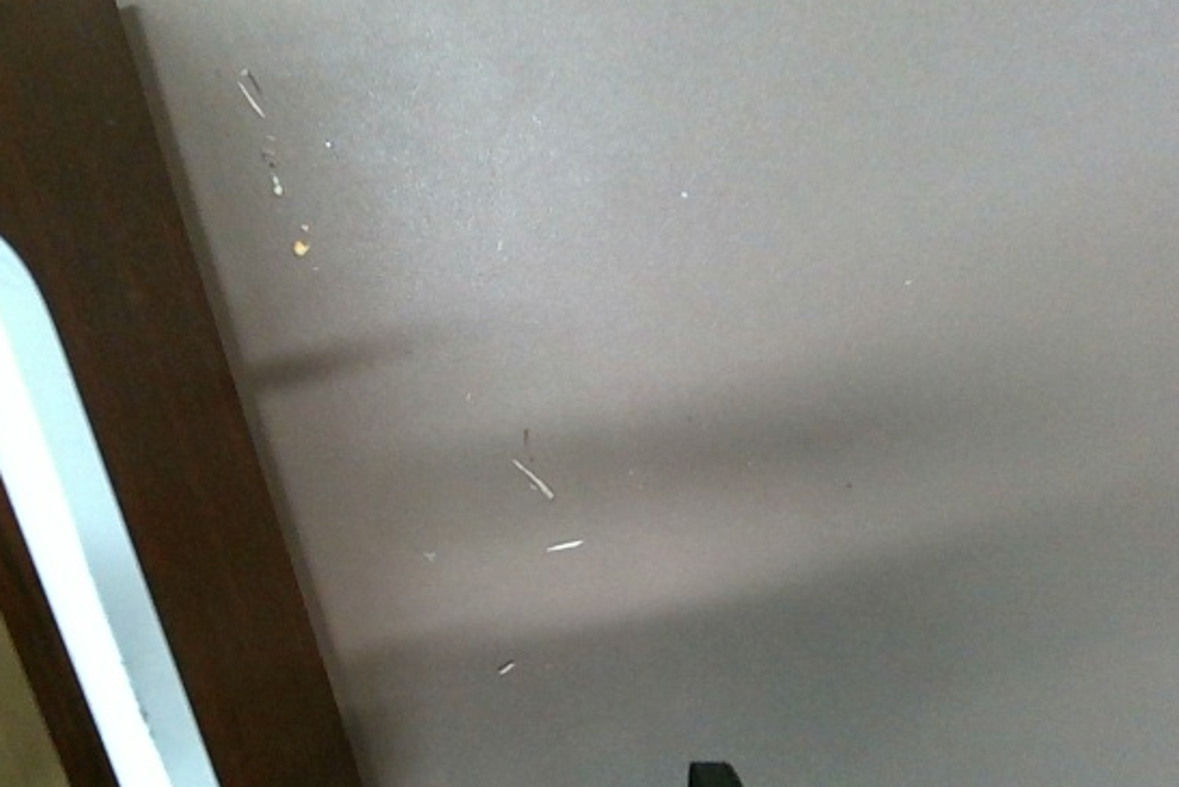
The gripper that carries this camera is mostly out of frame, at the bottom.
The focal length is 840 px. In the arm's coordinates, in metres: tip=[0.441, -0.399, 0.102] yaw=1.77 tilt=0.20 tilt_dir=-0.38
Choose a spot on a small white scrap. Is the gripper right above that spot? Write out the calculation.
Small white scrap: at (246, 80)
Spot straight below the gripper: (500, 572)
Gap right in the picture: about -0.072 m
Gap up in the picture: about 0.152 m
Picture right, in the arm's axes = (cos(yaw), sin(yaw)) = (cos(1.77), sin(1.77)) = (-0.198, 0.980)
Picture up, in the arm's axes = (-sin(yaw), cos(yaw)) = (-0.980, -0.198)
Move = gap right * picture right + gap up * picture up = -0.072 * (-0.198, 0.980) + 0.152 * (-0.980, -0.198) = (-0.135, -0.101) m
Target = tip + move = (0.441, -0.399) + (-0.135, -0.101) = (0.306, -0.500) m
Distance to move = sqrt((-0.135)^2 + (-0.101)^2) = 0.169 m
Lined up (within 0.02 m)? 0.169 >= 0.02, so no
